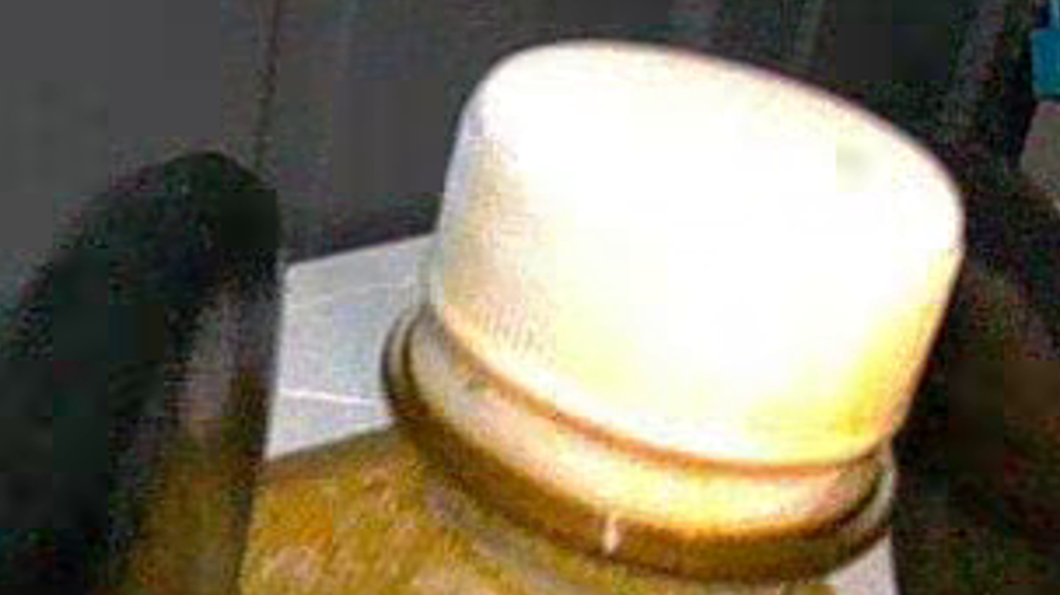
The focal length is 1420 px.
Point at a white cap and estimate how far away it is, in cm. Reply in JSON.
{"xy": [697, 236], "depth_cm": 7.0}
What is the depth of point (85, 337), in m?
0.07
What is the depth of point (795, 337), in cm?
7.2
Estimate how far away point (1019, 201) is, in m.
0.09
